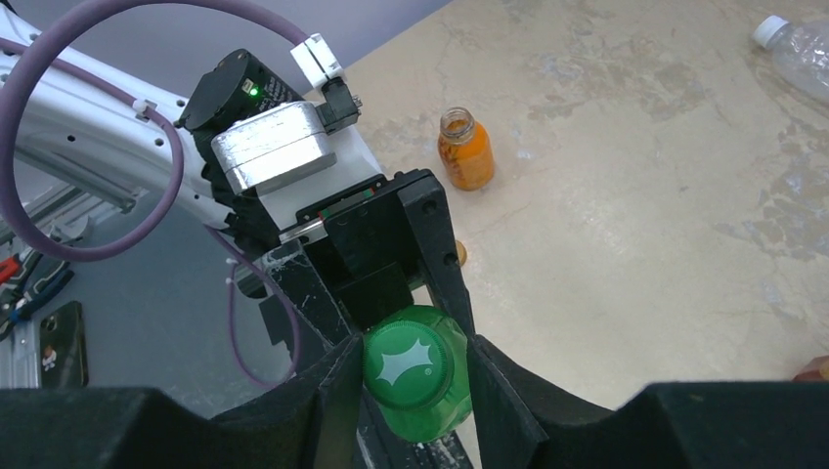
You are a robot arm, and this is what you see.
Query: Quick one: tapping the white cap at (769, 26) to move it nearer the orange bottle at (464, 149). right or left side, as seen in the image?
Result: right
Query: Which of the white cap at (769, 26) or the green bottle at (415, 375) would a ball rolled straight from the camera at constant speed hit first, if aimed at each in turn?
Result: the green bottle
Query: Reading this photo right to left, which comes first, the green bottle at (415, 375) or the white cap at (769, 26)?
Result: the white cap
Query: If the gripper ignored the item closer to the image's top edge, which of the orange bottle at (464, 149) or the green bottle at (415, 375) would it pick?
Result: the green bottle
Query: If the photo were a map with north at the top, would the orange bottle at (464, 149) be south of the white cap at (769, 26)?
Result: yes
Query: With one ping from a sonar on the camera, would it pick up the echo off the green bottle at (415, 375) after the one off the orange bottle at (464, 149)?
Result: no
